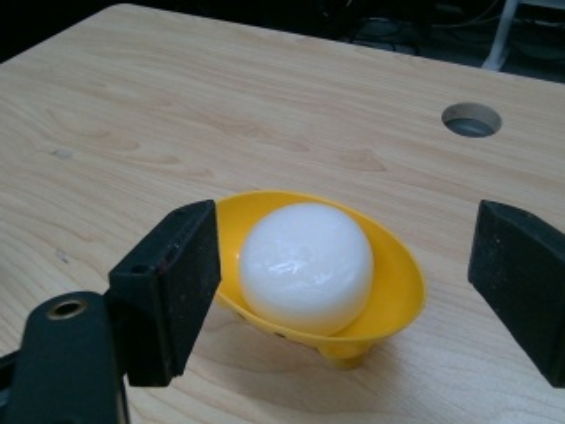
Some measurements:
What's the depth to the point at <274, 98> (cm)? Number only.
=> 38.1
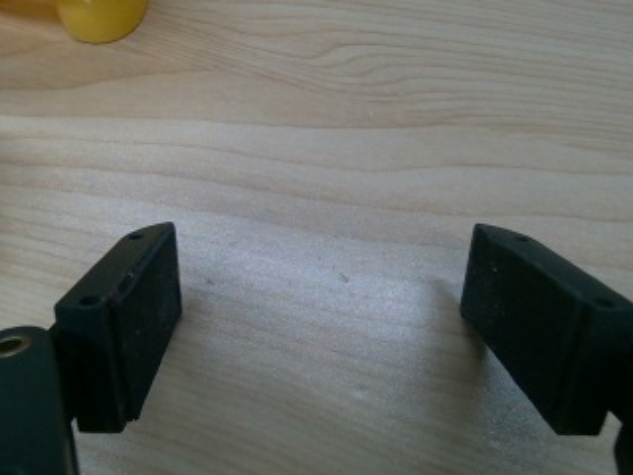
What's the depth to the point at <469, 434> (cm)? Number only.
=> 9.4
